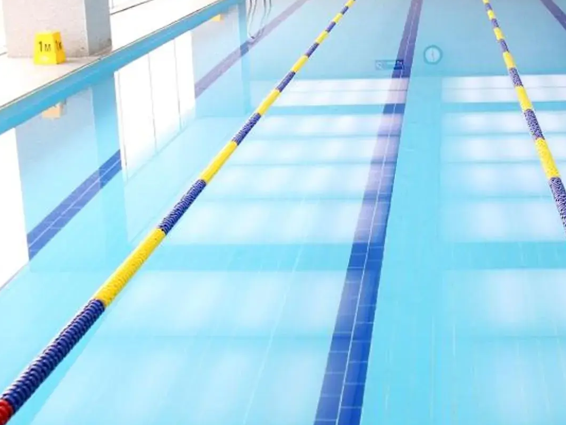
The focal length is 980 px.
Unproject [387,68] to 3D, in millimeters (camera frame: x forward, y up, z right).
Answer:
(10432, 1545, 1122)

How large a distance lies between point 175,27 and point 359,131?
6.73 meters

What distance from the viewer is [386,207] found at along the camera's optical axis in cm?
611

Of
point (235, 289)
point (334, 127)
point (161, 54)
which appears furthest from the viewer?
point (161, 54)

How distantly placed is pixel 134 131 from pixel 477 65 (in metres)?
3.99

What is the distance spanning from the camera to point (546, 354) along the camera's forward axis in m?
4.22

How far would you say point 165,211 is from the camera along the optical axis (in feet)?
20.4

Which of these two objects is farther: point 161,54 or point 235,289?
point 161,54

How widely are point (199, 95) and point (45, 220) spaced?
3.64 meters

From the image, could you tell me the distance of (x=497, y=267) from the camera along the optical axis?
512 cm

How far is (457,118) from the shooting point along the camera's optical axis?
816cm

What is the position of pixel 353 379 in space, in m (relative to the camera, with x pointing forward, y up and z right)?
(4.13, -0.68, 0.29)

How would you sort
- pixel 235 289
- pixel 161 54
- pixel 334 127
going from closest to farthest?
pixel 235 289, pixel 334 127, pixel 161 54

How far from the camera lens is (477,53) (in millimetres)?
11020

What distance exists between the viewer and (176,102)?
9348 millimetres

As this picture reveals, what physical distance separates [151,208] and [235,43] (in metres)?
6.69

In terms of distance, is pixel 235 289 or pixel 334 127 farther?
pixel 334 127

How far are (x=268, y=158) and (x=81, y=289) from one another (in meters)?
2.41

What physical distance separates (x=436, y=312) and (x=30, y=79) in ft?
21.2

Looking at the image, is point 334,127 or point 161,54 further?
point 161,54

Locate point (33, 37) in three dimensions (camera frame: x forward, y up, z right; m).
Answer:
(11.32, 2.01, -2.84)

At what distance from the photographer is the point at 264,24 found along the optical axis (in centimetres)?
1422

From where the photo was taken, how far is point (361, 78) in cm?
997
